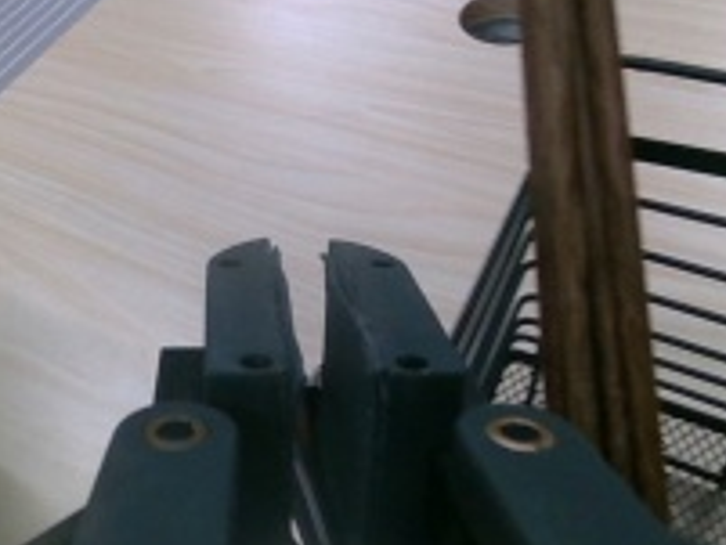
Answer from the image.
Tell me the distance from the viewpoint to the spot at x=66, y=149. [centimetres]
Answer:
Around 39.6 cm.
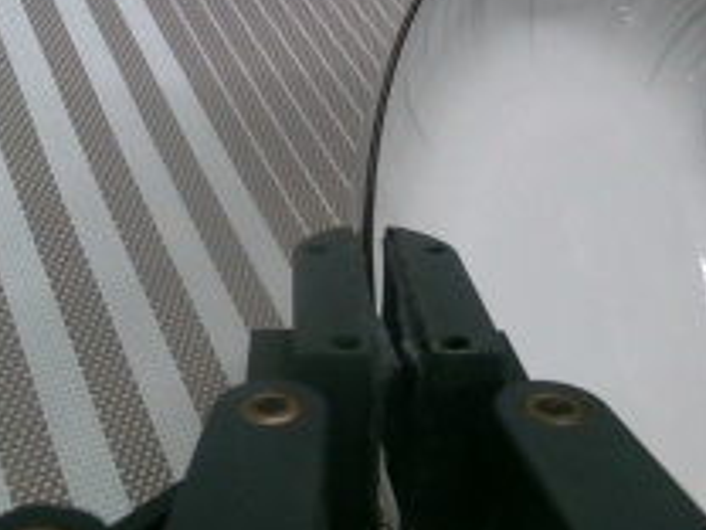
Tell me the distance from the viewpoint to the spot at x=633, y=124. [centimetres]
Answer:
Around 20.4 cm.
